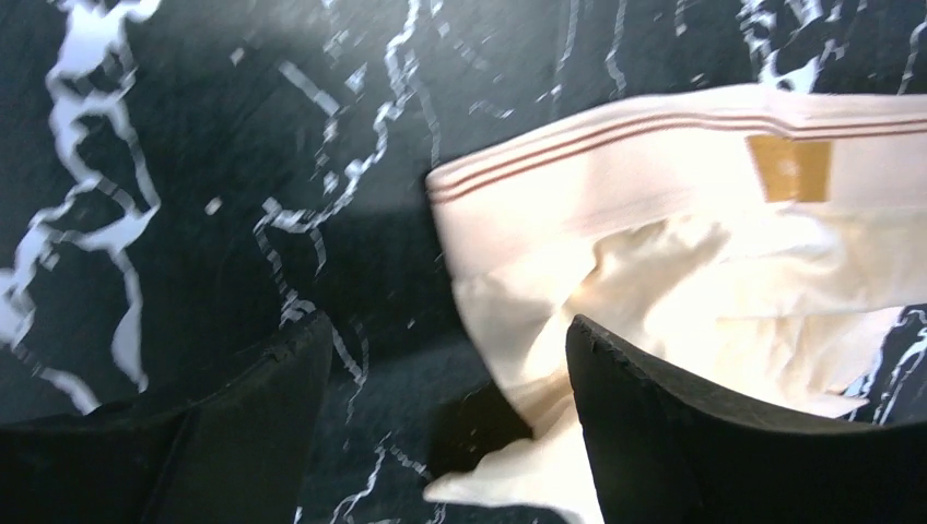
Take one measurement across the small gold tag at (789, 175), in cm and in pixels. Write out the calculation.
Actual size ≈ 2.2 cm
Edge pixels: (789, 141), (789, 200)
Size in pixels = 200 − 141 = 59 px
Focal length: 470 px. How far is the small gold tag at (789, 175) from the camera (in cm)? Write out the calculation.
Depth = focal length × actual size ÷ size in pixels = 470 × 2.2 ÷ 59 = 17.5 cm
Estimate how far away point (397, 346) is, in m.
0.162
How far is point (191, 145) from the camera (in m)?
0.120
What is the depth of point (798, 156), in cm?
17.4
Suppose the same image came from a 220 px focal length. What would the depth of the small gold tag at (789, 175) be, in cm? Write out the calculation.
Depth = focal length × actual size ÷ size in pixels = 220 × 2.2 ÷ 59 = 8.2 cm
